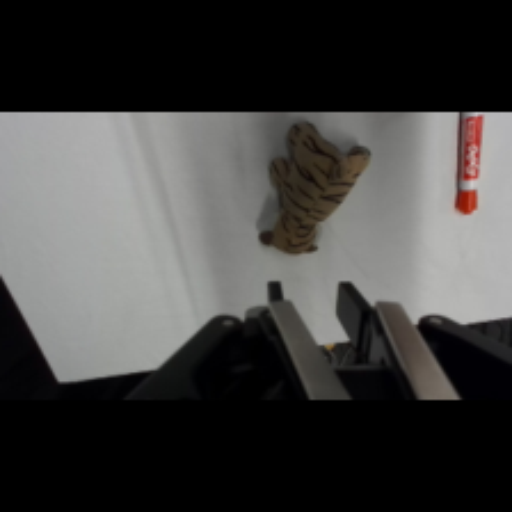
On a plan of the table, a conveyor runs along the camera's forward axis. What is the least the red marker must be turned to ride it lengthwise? approximately 13 deg
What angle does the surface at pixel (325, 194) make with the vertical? approximately 82 deg
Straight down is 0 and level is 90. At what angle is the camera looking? approximately 19 deg
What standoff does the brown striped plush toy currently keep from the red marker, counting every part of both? approximately 0.108 m
